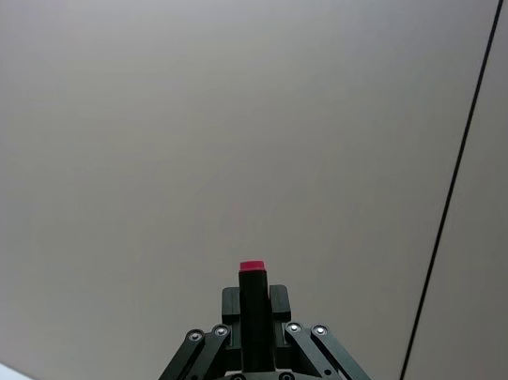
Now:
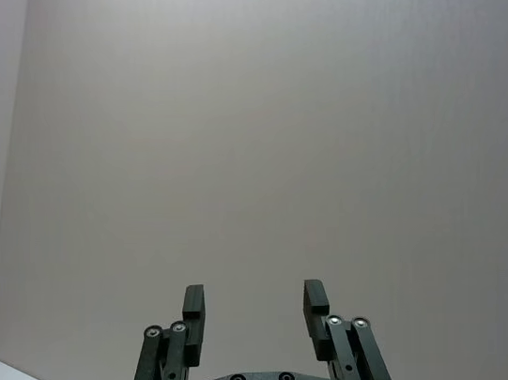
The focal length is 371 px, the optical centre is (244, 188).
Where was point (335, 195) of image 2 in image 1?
[206, 181]
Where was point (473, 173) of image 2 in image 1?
[311, 189]
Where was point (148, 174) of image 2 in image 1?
[37, 117]
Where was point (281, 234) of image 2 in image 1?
[154, 203]
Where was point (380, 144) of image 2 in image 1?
[251, 147]
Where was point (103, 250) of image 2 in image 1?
out of view
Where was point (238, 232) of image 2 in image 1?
[116, 193]
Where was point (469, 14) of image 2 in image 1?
[342, 61]
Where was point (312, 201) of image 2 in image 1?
[186, 181]
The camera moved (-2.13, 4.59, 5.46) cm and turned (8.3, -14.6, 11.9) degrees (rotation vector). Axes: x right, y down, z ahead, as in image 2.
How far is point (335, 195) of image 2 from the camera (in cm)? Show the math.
In image 1: (206, 181)
Lens distortion: small
Without the rotation = (206, 181) rotated by (-8.3, 14.6, -11.9) degrees = (306, 233)
Shift in y = 233 - 195 = 38 px
Pixels from centre = 233 - 188 = 45 px
Depth = (focal length × move down - pixels from centre × move ahead) / shift = (371 × 4.59 - 45 × 5.46) / 38 = (1702.89 - 245.7) / 38 = 1457.19 / 38 = 38.3 cm
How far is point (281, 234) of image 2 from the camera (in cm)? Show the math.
In image 1: (154, 203)
Lens distortion: small
Without the rotation = (154, 203) rotated by (-8.3, 14.6, -11.9) degrees = (260, 265)
Shift in y = 265 - 234 = 31 px
Pixels from centre = 265 - 188 = 77 px
Depth = (focal length × move down - pixels from centre × move ahead) / shift = (371 × 4.59 - 77 × 5.46) / 31 = (1702.89 - 420.42) / 31 = 1282.47 / 31 = 41.4 cm
